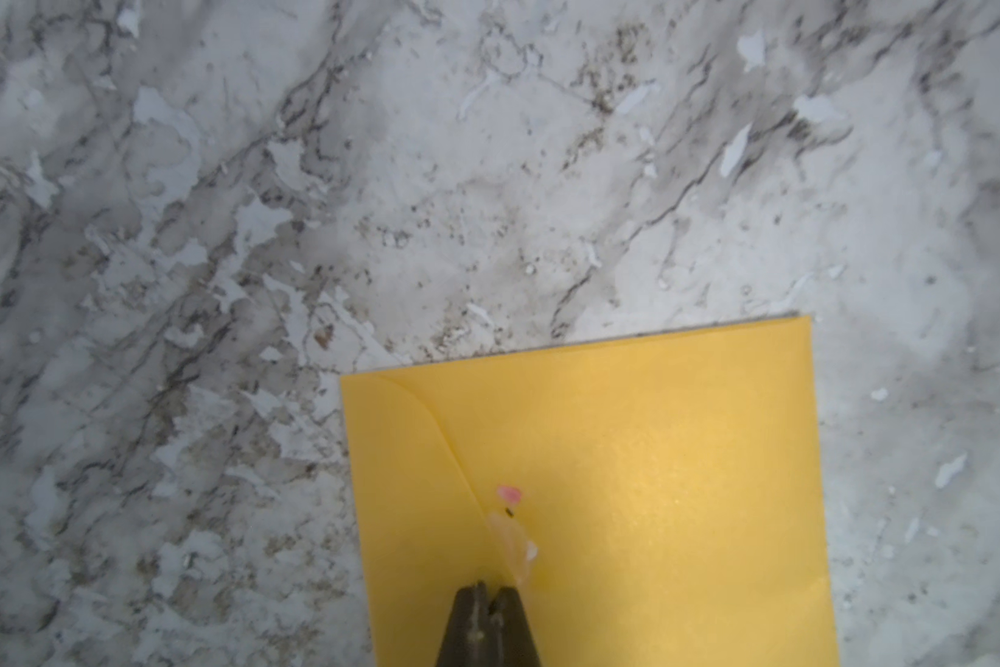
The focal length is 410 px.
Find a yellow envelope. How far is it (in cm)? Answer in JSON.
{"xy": [649, 475], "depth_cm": 9.3}
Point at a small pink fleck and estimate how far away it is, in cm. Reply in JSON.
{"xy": [509, 491], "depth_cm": 9.4}
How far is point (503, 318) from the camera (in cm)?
9.4
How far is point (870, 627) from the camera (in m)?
0.10
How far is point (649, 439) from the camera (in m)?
0.09
